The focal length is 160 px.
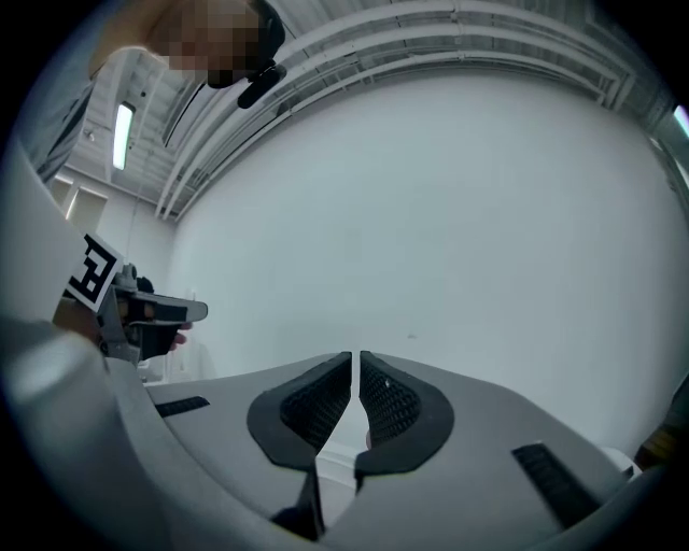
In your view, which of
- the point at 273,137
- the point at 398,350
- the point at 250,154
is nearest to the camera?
the point at 398,350

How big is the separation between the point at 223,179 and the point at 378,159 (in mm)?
1840

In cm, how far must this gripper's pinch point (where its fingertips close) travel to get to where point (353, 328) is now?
39.7

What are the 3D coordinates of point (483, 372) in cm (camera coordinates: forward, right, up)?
(31.1, 35.0, -25.8)

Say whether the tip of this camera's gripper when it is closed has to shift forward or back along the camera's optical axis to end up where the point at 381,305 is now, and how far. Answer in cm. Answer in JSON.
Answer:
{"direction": "forward", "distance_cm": 35.7}

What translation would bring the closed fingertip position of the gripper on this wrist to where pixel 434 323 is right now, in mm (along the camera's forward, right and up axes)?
(288, 234, -79)

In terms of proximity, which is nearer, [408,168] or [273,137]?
[408,168]

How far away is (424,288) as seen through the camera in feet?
1.386

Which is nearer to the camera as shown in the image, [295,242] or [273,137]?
[295,242]

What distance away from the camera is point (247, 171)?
1111mm

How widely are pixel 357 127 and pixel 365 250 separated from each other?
0.697 metres

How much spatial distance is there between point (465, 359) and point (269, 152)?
5.338ft

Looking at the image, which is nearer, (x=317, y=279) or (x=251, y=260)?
(x=317, y=279)

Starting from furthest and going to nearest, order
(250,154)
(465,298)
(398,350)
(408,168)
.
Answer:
1. (250,154)
2. (408,168)
3. (398,350)
4. (465,298)

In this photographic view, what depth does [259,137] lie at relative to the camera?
112.9 cm

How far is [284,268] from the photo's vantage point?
65.9 cm

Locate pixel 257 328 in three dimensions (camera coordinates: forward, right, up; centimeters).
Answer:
(67.0, -41.8, -25.3)

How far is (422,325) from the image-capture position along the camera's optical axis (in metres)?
0.406

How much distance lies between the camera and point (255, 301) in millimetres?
707

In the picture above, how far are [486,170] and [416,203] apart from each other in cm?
28.7

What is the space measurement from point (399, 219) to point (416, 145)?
1.146 feet

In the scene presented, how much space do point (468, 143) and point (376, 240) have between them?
0.537 meters

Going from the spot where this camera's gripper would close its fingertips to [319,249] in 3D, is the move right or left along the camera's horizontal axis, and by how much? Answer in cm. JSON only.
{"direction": "left", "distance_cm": 10.5}

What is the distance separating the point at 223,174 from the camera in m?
1.458

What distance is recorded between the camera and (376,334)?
17.86 inches

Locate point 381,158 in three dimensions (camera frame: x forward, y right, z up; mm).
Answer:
(570, 131, 464)

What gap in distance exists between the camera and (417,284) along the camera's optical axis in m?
0.434
